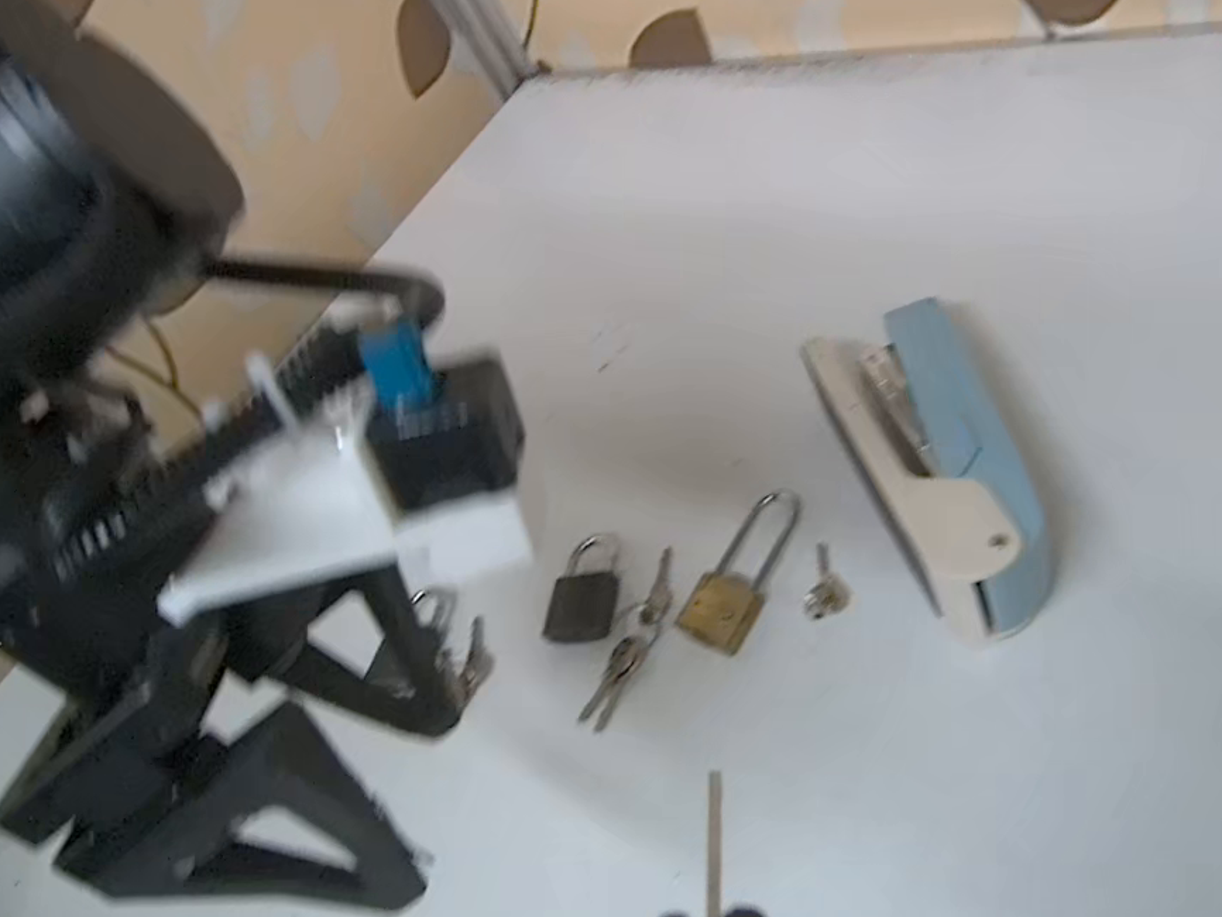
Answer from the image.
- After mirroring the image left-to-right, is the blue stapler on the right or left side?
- left
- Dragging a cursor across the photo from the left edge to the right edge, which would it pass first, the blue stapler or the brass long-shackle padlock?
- the brass long-shackle padlock
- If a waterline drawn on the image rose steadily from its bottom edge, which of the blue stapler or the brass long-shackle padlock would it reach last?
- the blue stapler
